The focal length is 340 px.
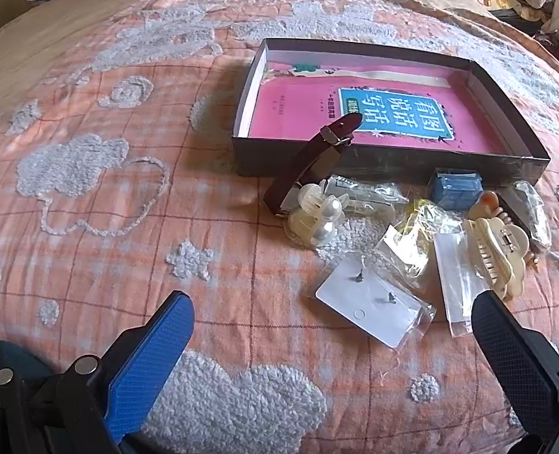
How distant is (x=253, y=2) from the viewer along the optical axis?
61.9cm

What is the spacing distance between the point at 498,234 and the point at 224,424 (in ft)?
0.780

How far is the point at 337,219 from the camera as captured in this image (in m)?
0.255

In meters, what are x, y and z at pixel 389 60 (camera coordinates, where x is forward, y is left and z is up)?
(0.399, -0.143, 0.224)

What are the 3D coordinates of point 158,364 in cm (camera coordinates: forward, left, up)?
(8.8, 3.6, -4.0)

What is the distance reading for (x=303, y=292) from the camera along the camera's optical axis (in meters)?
0.227

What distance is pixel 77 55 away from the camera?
0.490 m

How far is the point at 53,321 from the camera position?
0.215 meters

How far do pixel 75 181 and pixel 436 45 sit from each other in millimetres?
587

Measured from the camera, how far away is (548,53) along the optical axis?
0.513 meters

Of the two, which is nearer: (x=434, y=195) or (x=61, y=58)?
(x=434, y=195)

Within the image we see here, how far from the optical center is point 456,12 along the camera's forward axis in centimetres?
67.3

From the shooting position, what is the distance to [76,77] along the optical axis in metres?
0.428

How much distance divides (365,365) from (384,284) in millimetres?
56

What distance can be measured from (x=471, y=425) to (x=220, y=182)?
27.6cm

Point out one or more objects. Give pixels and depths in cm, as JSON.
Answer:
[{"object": "brown strap", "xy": [309, 160], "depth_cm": 23.0}, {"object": "earring card", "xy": [372, 304], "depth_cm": 21.2}]

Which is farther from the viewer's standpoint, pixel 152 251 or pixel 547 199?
pixel 547 199
